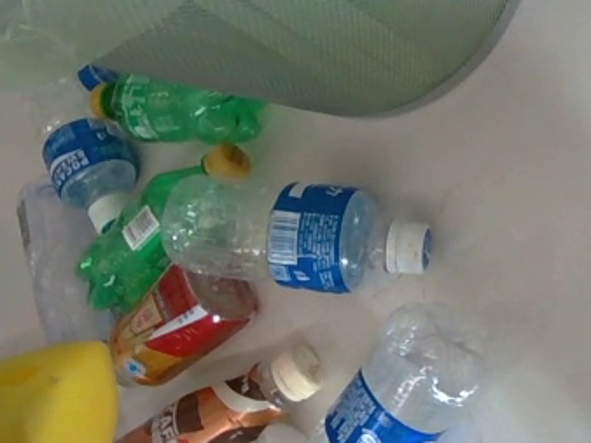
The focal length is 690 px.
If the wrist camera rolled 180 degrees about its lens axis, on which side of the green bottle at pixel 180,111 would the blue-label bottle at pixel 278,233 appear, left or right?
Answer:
Left.
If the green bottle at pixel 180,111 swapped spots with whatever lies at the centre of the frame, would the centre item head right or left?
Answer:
Left.
